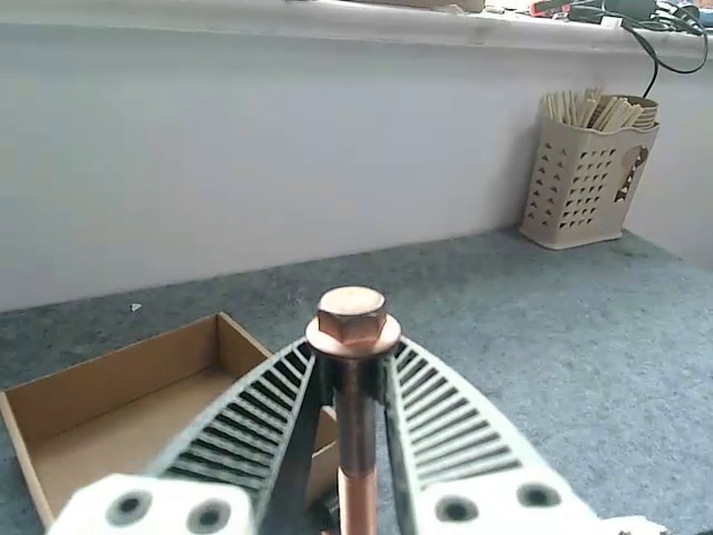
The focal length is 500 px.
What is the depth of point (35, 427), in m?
0.318
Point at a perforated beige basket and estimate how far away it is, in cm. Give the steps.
Location: (587, 172)
Opposite edges: (574, 245), (599, 133)
Size in the image = √((599 - 574)² + (245 - 133)²) = 115 px
Real size ≈ 15.4 cm
Depth = focal length · real size / size in the image = 500 · 15.4 / 115 = 67.0 cm
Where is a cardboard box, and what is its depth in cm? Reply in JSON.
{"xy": [93, 420], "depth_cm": 34.4}
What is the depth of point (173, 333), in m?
0.363
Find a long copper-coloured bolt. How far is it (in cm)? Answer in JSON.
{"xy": [352, 331], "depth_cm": 11.6}
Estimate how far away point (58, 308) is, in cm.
45.4
